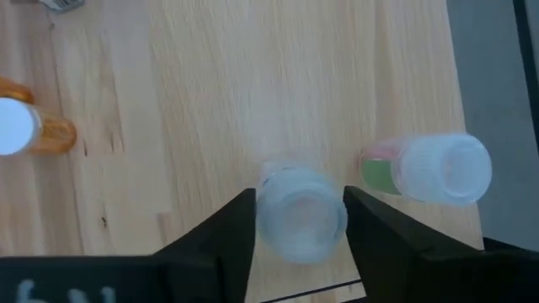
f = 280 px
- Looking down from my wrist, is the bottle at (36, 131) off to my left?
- yes
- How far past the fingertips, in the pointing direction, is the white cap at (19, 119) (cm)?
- The white cap at (19, 119) is 11 cm ahead.
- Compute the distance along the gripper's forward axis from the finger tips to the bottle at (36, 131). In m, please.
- Close to 0.11 m.
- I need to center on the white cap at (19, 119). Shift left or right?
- I'd say left.
